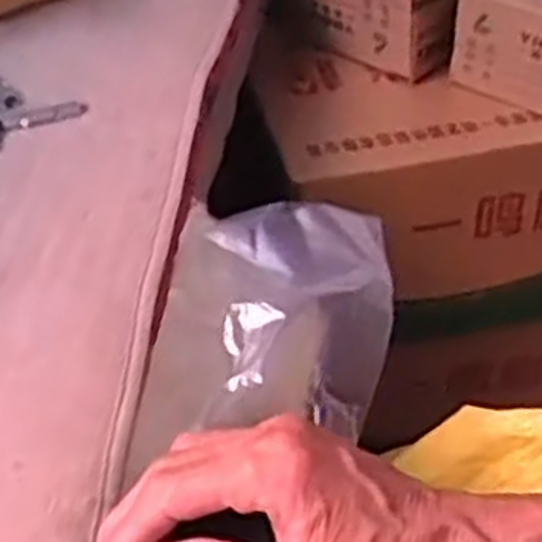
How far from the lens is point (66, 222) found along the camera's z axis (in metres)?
0.55

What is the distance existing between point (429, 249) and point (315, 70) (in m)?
0.16

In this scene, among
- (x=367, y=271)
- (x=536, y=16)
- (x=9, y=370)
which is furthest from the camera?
(x=536, y=16)

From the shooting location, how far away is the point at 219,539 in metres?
0.36

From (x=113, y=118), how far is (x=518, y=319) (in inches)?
14.80

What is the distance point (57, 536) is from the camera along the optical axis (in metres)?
0.41

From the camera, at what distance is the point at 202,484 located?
0.35m

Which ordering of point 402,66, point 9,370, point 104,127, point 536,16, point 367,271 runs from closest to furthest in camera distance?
point 9,370 → point 367,271 → point 104,127 → point 536,16 → point 402,66

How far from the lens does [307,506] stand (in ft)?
1.13

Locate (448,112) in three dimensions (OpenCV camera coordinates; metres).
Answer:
(0.127, -0.114, 0.757)

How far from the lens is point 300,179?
2.317 ft

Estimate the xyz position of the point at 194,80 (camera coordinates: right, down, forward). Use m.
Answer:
(-0.044, -0.112, 0.632)

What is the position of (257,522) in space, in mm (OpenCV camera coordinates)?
(-5, 86, 358)

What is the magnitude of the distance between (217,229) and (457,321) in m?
0.29

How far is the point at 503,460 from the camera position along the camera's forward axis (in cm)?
58.0

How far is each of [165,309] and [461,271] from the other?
315 millimetres

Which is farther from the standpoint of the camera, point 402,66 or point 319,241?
point 402,66

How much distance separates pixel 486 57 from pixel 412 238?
138 millimetres

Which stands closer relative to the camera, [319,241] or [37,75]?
[319,241]

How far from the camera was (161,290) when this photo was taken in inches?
20.57

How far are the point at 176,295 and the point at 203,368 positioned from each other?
4.7 cm

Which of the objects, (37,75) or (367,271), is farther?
(37,75)

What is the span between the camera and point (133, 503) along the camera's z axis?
368 mm
